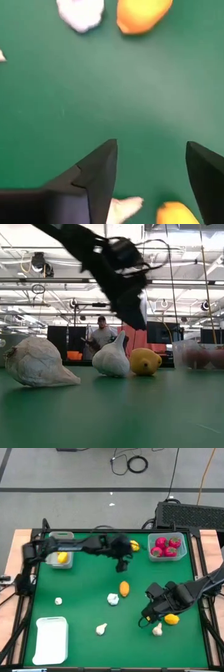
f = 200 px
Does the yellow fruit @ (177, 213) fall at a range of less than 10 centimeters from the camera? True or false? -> False.
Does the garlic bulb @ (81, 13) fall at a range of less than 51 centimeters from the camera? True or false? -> True.
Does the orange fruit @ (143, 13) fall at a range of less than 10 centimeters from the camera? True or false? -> False.
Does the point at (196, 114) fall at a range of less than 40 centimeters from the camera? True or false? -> True.
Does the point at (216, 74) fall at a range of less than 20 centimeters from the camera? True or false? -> False.
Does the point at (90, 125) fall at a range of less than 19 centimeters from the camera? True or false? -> False.
